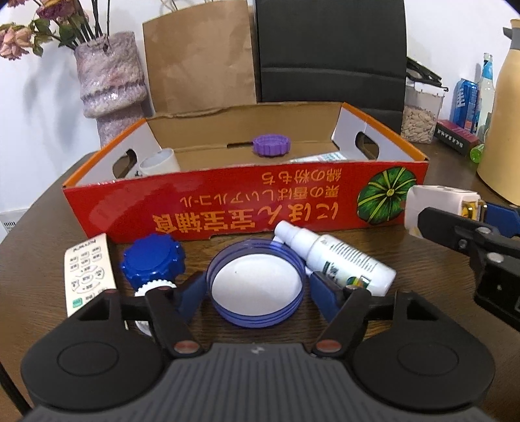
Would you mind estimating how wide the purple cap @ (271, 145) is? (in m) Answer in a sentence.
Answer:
The width across the purple cap @ (271, 145) works out to 0.056 metres.
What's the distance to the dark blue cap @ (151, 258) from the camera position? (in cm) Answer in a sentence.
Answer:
Relative to the camera, the dark blue cap @ (151, 258) sits at a depth of 17.2 centimetres.
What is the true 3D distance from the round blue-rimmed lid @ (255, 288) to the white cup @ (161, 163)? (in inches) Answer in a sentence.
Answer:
distance from the round blue-rimmed lid @ (255, 288) to the white cup @ (161, 163) is roughly 6.7 inches
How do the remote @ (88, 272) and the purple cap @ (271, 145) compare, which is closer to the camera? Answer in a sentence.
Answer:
In this photo, of the remote @ (88, 272) and the purple cap @ (271, 145), the one closer to the camera is the remote.
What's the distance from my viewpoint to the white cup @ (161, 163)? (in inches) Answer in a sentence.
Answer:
The white cup @ (161, 163) is at a depth of 9.5 inches.
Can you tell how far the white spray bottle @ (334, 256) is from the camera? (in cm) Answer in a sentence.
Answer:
The camera sees the white spray bottle @ (334, 256) at a depth of 15.5 centimetres.
